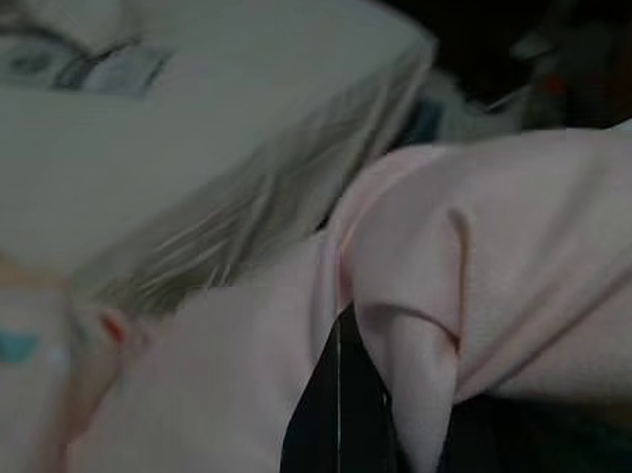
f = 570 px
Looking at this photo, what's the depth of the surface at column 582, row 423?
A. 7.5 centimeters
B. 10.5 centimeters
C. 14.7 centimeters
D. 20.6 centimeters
A. 7.5 centimeters
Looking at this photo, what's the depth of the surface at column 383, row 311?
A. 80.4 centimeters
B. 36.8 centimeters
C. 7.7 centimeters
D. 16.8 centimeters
C. 7.7 centimeters
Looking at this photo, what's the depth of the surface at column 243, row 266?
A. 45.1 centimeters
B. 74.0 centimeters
B. 74.0 centimeters
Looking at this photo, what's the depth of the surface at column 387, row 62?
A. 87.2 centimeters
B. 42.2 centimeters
A. 87.2 centimeters
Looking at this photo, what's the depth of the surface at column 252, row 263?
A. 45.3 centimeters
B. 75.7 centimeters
B. 75.7 centimeters
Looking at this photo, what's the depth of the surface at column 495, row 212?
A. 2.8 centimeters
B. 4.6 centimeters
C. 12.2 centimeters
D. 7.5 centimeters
D. 7.5 centimeters
